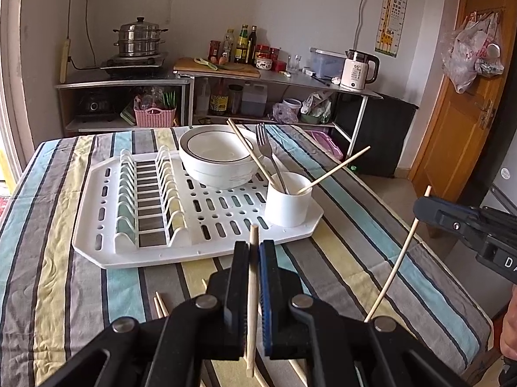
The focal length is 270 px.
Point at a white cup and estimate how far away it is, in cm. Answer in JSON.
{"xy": [286, 210], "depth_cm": 39.3}
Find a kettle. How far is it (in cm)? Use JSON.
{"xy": [354, 79], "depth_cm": 137.1}
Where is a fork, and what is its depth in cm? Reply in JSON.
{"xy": [262, 146], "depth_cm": 42.6}
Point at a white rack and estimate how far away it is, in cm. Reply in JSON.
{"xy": [143, 213], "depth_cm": 39.7}
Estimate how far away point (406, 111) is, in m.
1.809
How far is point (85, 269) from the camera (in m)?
0.291
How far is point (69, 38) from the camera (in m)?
1.039
